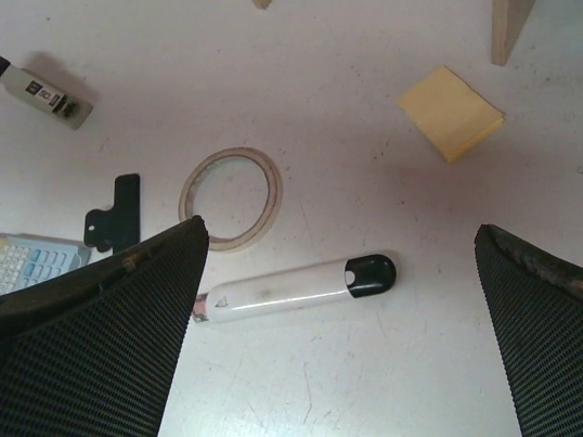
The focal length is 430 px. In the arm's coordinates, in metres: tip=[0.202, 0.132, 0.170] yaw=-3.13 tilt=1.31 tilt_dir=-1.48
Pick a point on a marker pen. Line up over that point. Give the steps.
Marker pen: at (293, 291)
Spot straight below the gripper: (411, 303)
Error right in the image ≈ -0.082 m
Error up in the image ≈ 0.009 m
Image right, in the arm's axes = (cos(yaw), sin(yaw)) = (cos(-3.13), sin(-3.13)) = (-1.000, -0.012)
Image up, in the arm's axes = (-sin(yaw), cos(yaw)) = (0.012, -1.000)
Move = error right · image right + error up · image up = -0.082 · (-1.000, -0.012) + 0.009 · (0.012, -1.000) = (0.082, -0.008) m
New position = tip + move = (0.202, 0.132) + (0.082, -0.008) = (0.284, 0.124) m
Distance to move = √(0.082² + (-0.008)²) = 0.082 m
Lined up to begin with (within 0.02 m)? 0.082 ≥ 0.02, so no
